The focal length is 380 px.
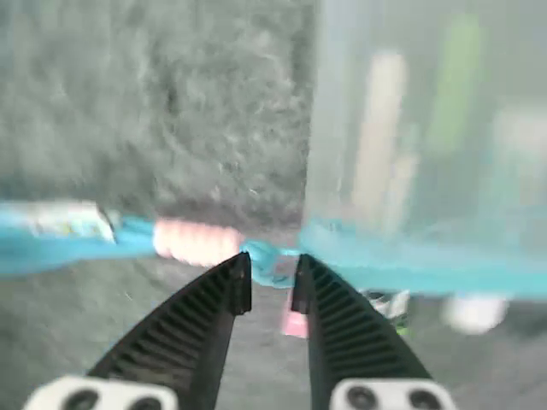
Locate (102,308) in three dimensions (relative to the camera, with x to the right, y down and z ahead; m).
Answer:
(-0.082, 0.047, 0.177)

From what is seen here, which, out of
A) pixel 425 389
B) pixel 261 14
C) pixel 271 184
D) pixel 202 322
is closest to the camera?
pixel 425 389

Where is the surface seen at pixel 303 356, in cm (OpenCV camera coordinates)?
(1.1, 7.2, 18.4)

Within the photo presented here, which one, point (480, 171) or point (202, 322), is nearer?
point (202, 322)

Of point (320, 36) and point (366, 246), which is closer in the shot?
point (320, 36)

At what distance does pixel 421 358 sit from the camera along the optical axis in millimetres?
181

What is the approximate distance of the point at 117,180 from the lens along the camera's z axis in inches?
5.96

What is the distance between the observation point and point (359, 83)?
136 mm

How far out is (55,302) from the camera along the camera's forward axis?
17.6 cm

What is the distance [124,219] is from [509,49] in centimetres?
15.5

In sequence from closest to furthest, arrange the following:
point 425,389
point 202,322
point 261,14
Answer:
point 425,389 < point 202,322 < point 261,14

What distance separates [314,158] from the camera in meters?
0.15

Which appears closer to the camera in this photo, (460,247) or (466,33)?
(466,33)

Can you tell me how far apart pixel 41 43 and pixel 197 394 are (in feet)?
0.42

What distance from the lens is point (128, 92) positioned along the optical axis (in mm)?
138

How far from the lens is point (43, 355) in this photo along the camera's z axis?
190mm

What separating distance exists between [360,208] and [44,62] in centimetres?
12.7

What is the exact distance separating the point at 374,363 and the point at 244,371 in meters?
0.12

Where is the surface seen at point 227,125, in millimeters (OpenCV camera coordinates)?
(-20, -30, 142)

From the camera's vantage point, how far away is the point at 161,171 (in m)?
0.15

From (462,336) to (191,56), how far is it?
16.3 cm

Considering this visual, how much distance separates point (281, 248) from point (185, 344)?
7.6cm

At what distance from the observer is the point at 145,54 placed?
0.438 feet
